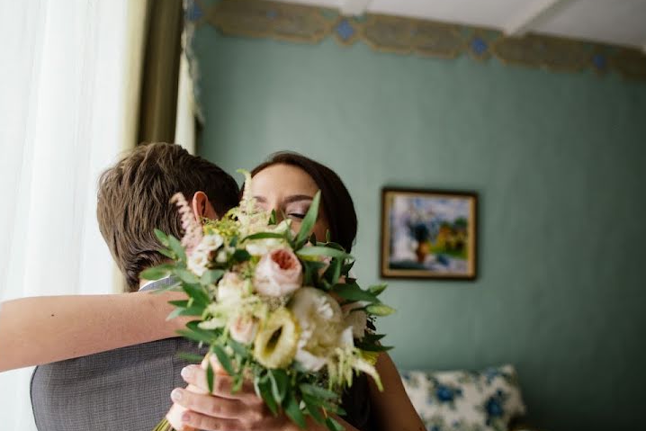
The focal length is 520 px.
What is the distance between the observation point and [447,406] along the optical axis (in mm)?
3460

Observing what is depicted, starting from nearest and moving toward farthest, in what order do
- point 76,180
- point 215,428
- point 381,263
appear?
point 215,428, point 76,180, point 381,263

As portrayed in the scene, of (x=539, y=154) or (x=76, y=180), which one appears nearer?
(x=76, y=180)

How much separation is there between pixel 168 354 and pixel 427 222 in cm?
316

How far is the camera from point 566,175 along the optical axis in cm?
423

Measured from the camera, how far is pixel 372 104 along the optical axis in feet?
12.9

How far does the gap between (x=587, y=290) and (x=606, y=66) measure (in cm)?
190

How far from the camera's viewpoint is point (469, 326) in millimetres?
3993

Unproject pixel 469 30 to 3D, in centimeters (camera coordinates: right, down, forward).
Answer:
(117, -149, 411)

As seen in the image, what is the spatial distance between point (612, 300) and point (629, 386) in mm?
698

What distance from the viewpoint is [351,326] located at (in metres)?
0.83

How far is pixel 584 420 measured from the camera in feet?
13.5

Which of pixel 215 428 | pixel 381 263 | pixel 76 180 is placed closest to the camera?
pixel 215 428

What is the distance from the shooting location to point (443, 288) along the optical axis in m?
3.97

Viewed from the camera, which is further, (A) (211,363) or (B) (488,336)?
(B) (488,336)

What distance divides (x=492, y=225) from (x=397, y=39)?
1630mm

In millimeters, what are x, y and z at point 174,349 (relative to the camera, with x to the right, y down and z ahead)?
(-267, 242, 964)

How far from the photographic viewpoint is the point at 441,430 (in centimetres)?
339

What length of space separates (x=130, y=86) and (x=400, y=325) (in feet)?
9.17

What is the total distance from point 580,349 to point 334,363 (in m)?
4.06

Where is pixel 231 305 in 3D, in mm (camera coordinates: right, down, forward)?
(-129, 127, 751)

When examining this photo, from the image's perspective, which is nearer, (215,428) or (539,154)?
(215,428)

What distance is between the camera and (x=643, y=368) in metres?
4.27
